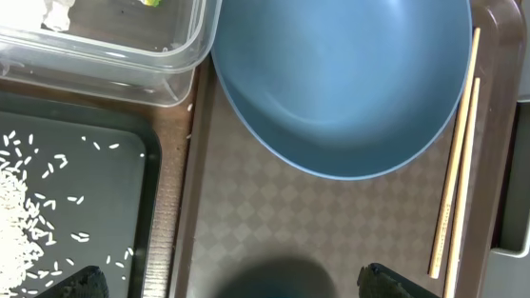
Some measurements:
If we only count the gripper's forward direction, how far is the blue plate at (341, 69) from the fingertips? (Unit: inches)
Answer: 8.0
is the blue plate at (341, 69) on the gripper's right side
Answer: yes
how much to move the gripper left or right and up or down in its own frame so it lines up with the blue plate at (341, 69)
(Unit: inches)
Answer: right: 3.7, up: 1.4
